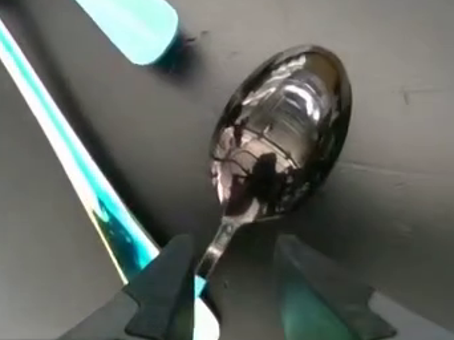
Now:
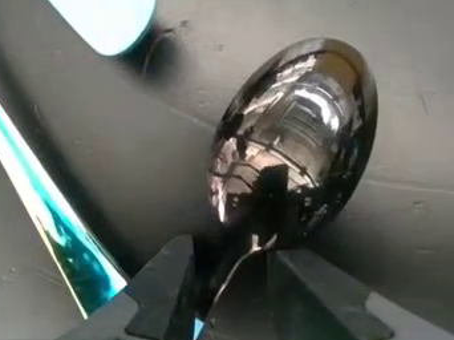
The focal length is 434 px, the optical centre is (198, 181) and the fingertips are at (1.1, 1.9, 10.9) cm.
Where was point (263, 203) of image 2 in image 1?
[259, 183]
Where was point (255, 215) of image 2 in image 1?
[251, 193]
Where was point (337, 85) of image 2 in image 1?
[321, 82]
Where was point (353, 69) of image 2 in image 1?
[334, 69]
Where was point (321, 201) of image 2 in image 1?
[303, 179]
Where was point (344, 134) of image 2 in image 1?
[323, 124]
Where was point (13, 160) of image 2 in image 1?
[67, 147]
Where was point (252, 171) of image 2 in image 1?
[250, 156]
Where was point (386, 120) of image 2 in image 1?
[369, 111]
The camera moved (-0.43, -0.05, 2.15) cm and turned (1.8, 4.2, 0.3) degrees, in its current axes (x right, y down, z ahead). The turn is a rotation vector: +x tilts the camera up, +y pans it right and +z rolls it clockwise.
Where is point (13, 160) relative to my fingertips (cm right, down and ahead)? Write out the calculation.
Match in image 1: (67, 147)
Lens distortion: small, but the parallax is too slight for a reliable depth
Depth by eye ≈ 10.2 cm
Right of the camera = (x − centre x) × depth ÷ focal length = (13 − 198) × 10.2 ÷ 434 = -4.3 cm
Down from the camera = (y − centre y) × depth ÷ focal length = (160 − 181) × 10.2 ÷ 434 = -0.5 cm
Offset = (right, down, depth) − fingertips = (-4.3, -0.5, 10.2) − (1.1, 1.9, 10.9) = (-5.4, -2.4, -0.7) cm
Between the fingers? no
